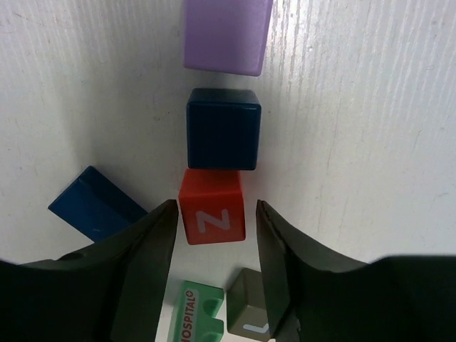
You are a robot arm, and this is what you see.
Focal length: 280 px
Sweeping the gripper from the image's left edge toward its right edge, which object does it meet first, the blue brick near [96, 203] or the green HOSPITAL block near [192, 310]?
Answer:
the blue brick
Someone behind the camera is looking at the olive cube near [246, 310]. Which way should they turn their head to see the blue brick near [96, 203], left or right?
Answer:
left
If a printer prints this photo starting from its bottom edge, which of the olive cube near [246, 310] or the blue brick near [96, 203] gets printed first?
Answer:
the olive cube
